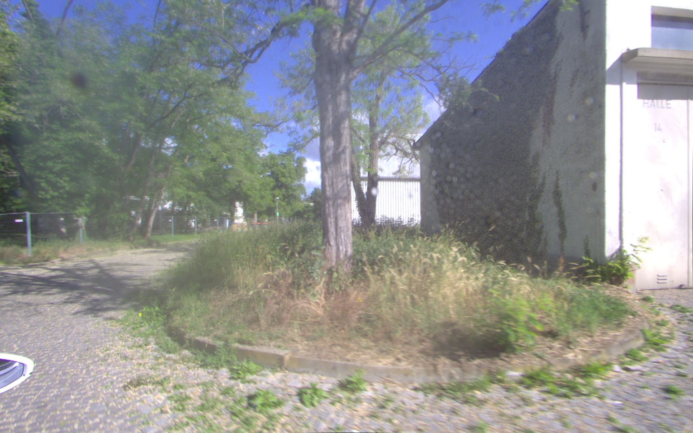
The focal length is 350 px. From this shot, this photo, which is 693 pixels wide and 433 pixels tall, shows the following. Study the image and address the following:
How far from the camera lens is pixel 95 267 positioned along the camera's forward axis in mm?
12537

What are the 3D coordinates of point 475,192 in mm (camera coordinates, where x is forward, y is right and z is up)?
(10280, 3743, 844)

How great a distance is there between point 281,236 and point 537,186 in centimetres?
588

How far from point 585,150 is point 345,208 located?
4652mm

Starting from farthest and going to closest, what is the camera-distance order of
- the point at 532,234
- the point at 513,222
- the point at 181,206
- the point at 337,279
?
the point at 181,206 → the point at 513,222 → the point at 532,234 → the point at 337,279

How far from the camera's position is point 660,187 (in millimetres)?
6285

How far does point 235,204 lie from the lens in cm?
5417

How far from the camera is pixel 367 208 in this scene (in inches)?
563

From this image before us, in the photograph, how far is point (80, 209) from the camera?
1821 centimetres

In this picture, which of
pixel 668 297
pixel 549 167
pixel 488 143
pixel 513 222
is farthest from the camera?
pixel 488 143

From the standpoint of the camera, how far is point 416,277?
4962 mm

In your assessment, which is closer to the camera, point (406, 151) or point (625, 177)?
point (625, 177)

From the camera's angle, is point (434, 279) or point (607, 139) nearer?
point (434, 279)

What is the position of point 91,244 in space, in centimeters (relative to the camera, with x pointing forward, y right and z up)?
(1846, -1333, -108)

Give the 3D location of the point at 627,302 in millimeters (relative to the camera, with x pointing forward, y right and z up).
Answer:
(5208, 4123, -1116)

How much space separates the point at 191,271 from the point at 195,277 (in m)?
0.57

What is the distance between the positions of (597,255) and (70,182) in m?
21.7

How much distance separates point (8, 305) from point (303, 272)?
6.07 m

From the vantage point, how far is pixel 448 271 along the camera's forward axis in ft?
15.0

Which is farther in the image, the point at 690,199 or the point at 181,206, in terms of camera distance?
the point at 181,206

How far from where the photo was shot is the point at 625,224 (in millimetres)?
6042

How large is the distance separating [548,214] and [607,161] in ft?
5.45

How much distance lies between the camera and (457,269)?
193 inches
